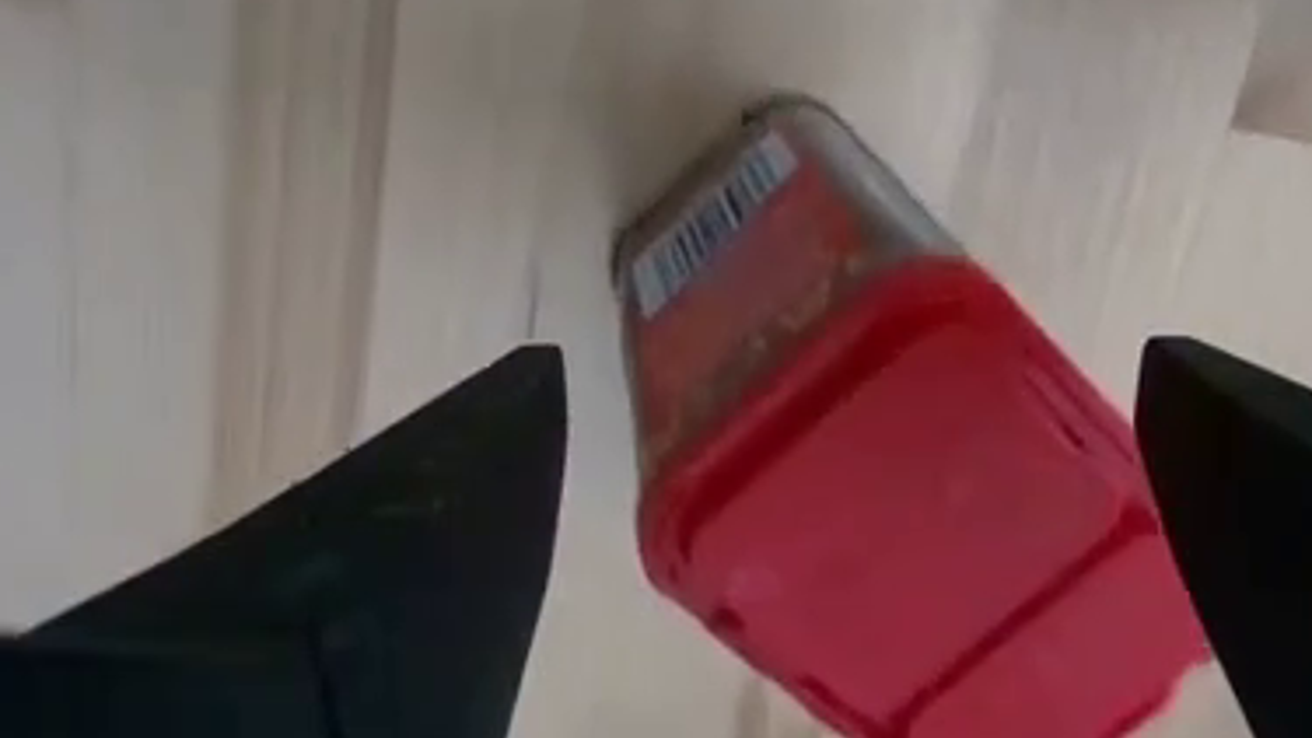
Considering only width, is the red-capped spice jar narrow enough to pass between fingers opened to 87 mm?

yes

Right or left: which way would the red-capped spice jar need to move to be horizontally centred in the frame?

left

